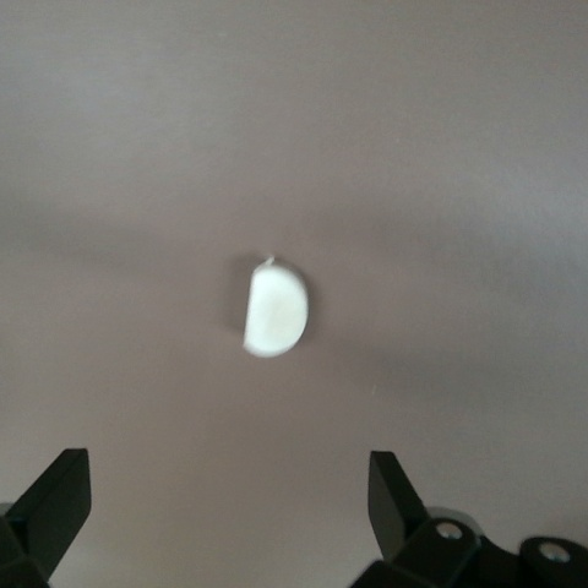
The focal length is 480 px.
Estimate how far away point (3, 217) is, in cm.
35.3
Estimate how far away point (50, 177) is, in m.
0.34
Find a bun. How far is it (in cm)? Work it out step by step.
Location: (272, 308)
Opposite edges: (248, 304), (309, 311)
Span in pixels = √((309 - 248)² + (311 - 304)²) = 61 px
Actual span ≈ 4.2 cm
Distance = focal length × actual span / span in pixels = 480 × 4.2 / 61 = 33.0 cm
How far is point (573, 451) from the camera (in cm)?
38.0
